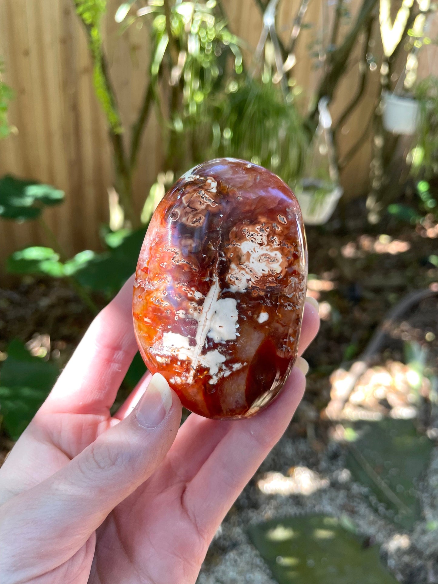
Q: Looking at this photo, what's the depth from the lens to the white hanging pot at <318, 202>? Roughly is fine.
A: 170 cm
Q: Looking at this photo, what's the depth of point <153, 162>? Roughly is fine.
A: 199 cm
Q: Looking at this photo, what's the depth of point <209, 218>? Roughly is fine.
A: 99 cm
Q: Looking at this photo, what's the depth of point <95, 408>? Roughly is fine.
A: 114 cm
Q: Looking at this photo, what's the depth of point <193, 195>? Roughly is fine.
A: 100 cm
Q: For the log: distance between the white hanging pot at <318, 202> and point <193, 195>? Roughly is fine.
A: 77 cm
